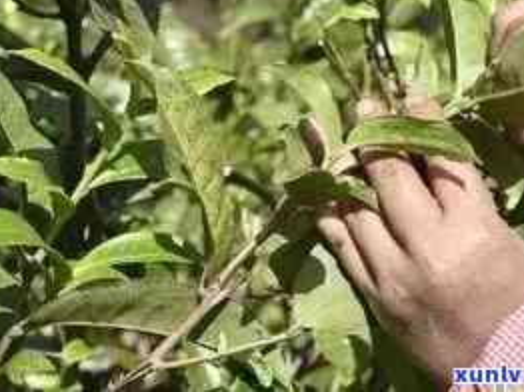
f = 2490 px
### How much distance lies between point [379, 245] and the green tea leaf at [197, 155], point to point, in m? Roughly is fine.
0.11 m

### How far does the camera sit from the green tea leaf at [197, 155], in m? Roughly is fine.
1.33 m

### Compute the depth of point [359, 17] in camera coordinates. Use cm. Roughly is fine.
140 cm

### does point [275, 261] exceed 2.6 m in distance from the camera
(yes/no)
no

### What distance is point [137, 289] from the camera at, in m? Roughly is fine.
1.32 m

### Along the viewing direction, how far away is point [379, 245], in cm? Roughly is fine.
134 cm

